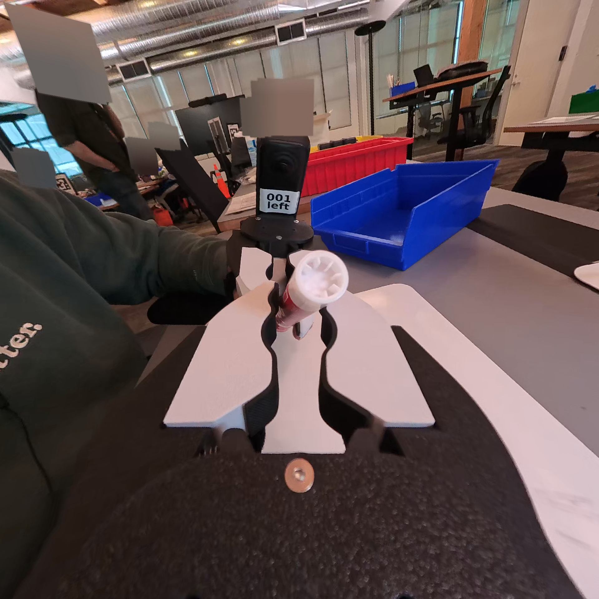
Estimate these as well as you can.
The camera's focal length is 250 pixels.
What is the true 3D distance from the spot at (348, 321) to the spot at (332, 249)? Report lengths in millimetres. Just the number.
421
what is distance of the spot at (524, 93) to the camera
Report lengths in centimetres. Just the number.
401.0
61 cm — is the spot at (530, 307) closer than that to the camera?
yes
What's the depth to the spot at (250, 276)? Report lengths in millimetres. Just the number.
197
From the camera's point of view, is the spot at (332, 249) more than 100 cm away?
no
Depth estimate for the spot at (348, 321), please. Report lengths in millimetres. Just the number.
97
